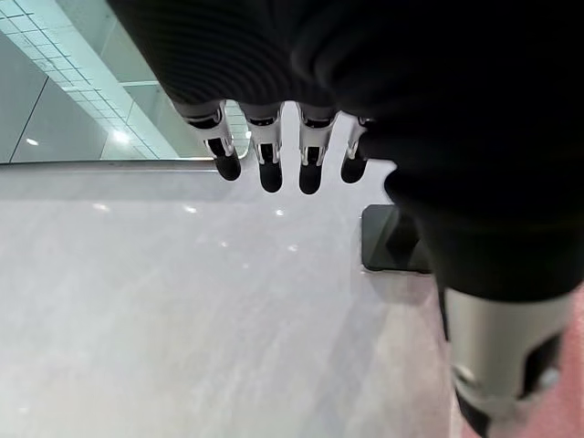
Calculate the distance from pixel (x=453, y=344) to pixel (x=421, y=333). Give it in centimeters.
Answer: 15.4 cm
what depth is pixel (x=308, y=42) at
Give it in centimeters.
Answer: 5.6 cm
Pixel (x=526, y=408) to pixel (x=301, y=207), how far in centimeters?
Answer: 21.4 cm
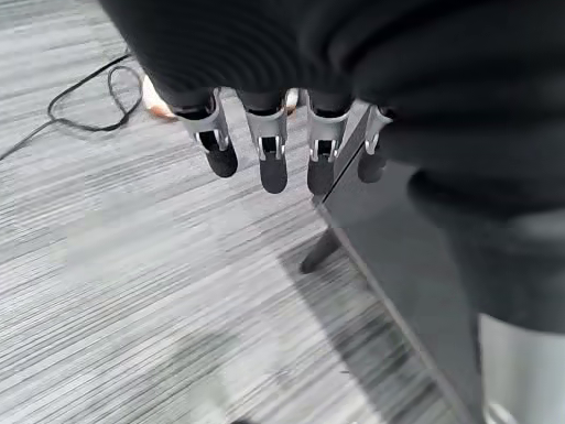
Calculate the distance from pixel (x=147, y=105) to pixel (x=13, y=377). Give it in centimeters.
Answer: 55.0 cm
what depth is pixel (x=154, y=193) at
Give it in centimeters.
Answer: 69.2 cm
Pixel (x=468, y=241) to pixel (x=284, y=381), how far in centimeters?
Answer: 58.2 cm
